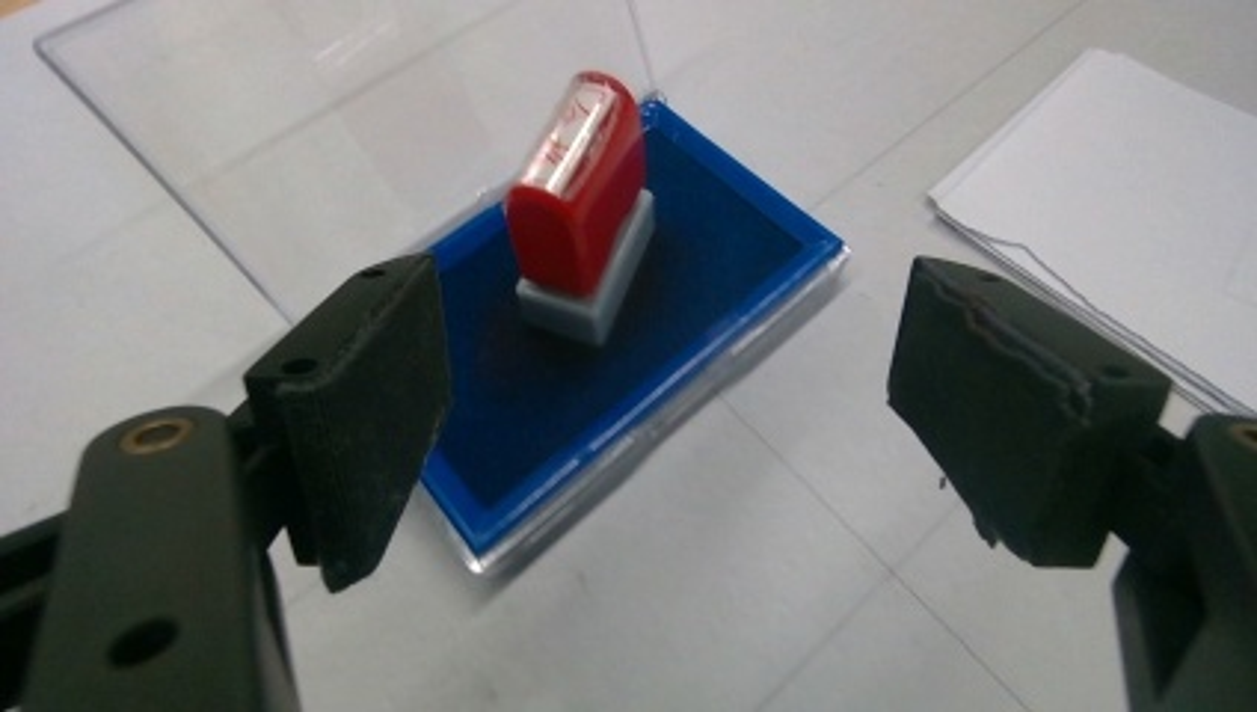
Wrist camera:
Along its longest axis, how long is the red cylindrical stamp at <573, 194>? 5.1 cm
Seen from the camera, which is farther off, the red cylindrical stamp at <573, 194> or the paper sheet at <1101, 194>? the paper sheet
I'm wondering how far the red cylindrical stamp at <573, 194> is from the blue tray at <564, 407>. 5.6 cm
